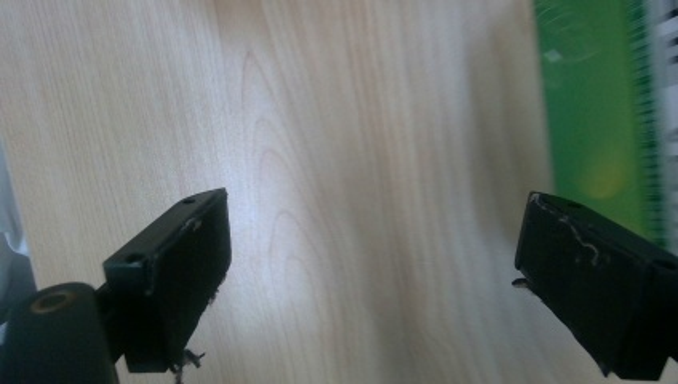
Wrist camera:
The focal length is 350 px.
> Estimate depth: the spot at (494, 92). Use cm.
About 16.5 centimetres from the camera.
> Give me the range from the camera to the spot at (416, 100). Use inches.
6.5 inches, roughly.
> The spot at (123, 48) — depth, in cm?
I'd say 16.6 centimetres.
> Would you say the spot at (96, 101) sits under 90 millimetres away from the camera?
no
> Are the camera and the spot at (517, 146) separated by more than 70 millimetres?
yes
